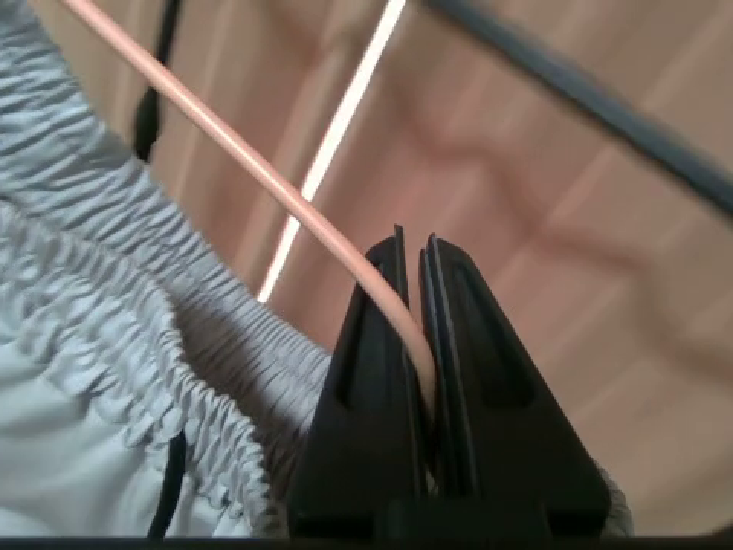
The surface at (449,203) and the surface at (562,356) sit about 24.7 centimetres from each other.
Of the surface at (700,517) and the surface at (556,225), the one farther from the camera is the surface at (700,517).
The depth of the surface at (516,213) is 57.1 centimetres.
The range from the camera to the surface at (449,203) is 60.7 centimetres.
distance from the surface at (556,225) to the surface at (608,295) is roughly 10.6 centimetres
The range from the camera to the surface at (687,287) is 52.4 centimetres.
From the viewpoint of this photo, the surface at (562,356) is 63.2 centimetres away.
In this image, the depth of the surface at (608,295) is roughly 56.9 centimetres.
